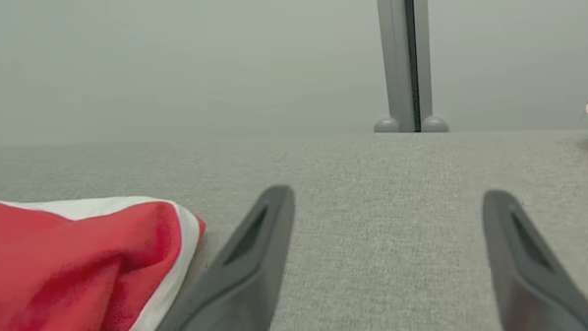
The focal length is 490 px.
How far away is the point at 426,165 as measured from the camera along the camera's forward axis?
13.23 inches

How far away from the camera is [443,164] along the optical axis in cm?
33.5

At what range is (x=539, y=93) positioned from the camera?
60.6cm

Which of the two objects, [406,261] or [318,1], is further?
[318,1]

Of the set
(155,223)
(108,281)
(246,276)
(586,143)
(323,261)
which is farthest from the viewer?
(586,143)

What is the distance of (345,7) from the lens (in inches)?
25.23

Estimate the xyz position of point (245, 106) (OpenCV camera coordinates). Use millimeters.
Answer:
(-71, -91, 774)

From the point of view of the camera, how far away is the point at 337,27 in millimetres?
659

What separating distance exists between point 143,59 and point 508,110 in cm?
55.0

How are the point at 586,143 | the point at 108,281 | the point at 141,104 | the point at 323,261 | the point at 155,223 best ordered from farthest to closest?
the point at 141,104
the point at 586,143
the point at 323,261
the point at 155,223
the point at 108,281

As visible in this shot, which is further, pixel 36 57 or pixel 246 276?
pixel 36 57

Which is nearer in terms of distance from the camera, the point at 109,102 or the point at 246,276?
the point at 246,276

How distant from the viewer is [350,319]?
221mm

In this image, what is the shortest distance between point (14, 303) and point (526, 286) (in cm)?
17.9

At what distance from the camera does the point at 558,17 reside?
1.808 feet

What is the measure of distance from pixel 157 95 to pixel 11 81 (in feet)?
0.888

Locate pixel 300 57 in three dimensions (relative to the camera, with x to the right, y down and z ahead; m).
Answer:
(0.011, -0.154, 0.700)

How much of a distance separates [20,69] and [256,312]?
3.039 feet

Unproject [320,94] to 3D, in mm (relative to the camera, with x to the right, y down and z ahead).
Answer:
(40, -106, 720)

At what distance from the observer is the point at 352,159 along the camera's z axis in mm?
370

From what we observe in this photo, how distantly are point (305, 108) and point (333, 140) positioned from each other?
1.098 feet

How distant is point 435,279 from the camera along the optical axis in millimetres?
230

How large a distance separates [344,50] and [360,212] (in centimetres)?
42.2
